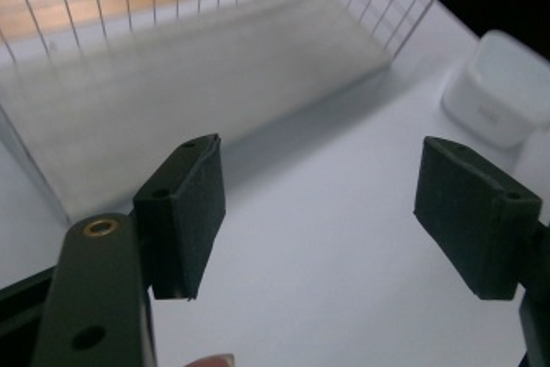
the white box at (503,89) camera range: 392 mm.
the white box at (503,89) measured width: 112 mm.
